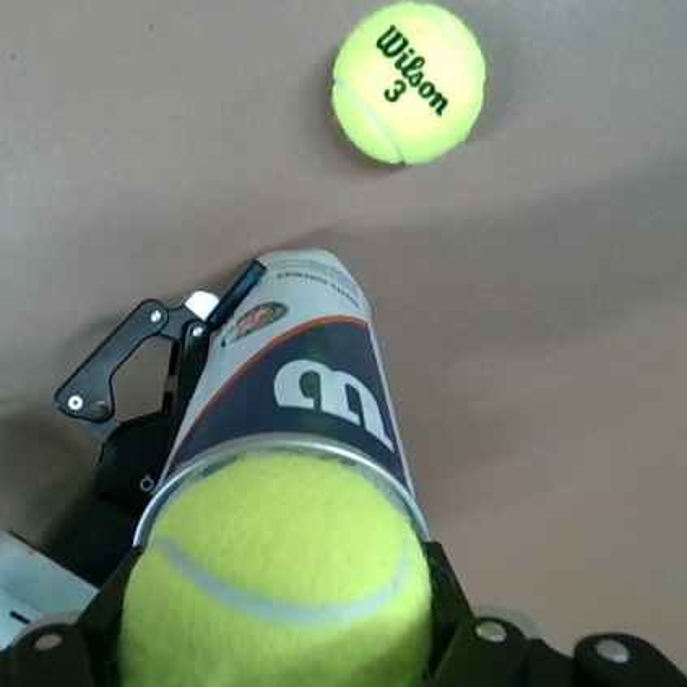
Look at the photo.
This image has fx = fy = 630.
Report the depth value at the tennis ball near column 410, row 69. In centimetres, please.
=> 26 cm
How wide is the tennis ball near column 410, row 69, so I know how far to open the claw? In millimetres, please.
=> 65 mm
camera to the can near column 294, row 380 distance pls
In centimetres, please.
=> 17 cm
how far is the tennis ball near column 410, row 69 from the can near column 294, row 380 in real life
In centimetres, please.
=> 16 cm
